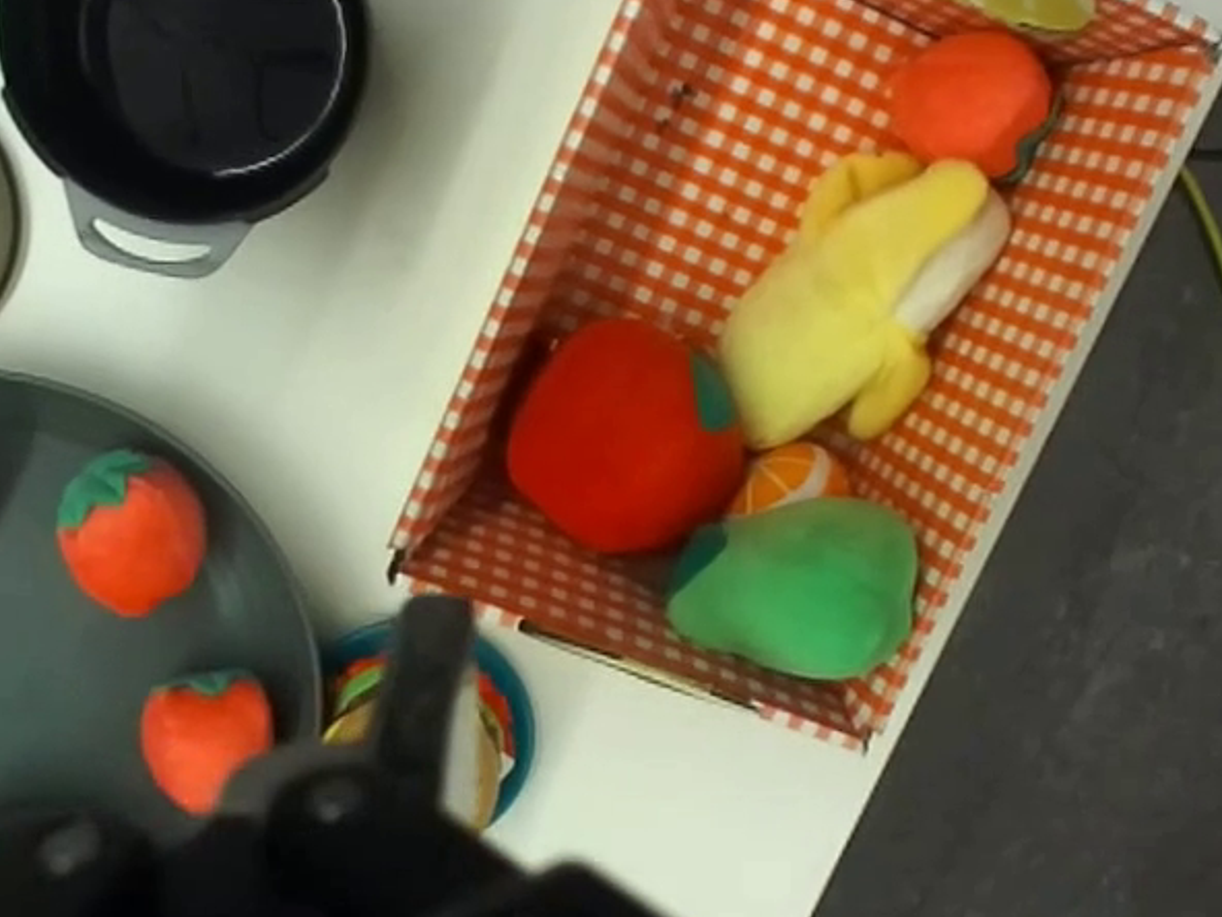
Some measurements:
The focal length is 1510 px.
Operator: When adding a border on one side to centre the green pear near (812,587), which side gets the border, left or right?
Robot: right
Operator: Which of the peeled banana near (832,314) or the small red fruit near (971,98) survives longer if the picture is cropped downward from its top?
Robot: the peeled banana
Operator: Working leftmost-first in the camera view, which should be grasped before the other, the red tomato-like toy near (612,432) or the peeled banana near (832,314)?
Robot: the red tomato-like toy
Operator: To crop the peeled banana near (832,314) out of the photo while keeping the small red fruit near (971,98), which edge should you trim from: bottom or top?
Robot: bottom
Operator: Would pushing the peeled banana near (832,314) to the left, as seen from the camera, move it toward the red tomato-like toy near (612,432)?
Robot: yes
